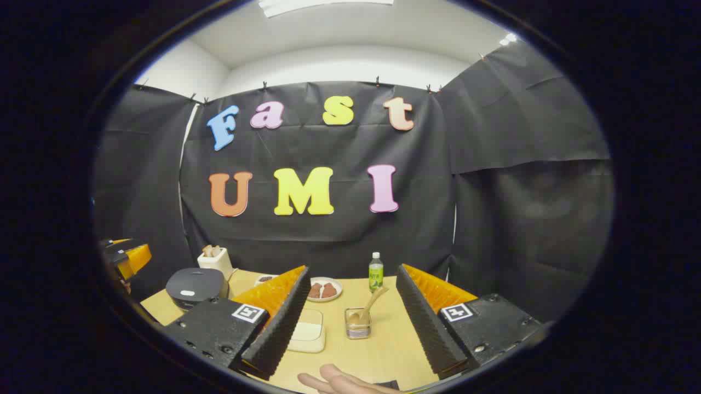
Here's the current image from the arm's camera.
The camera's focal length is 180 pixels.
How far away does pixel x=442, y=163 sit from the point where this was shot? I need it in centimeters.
Roughly 98.4 centimeters.

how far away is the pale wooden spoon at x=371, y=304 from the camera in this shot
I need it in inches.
Around 17.3 inches.

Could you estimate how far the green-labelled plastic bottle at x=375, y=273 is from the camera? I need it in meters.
I'd estimate 0.681 meters.

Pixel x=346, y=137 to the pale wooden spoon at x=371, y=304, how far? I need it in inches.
Estimated: 39.3 inches.

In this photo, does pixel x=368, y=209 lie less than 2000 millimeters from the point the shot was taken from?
Yes

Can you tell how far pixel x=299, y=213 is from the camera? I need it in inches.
It's about 39.0 inches away.

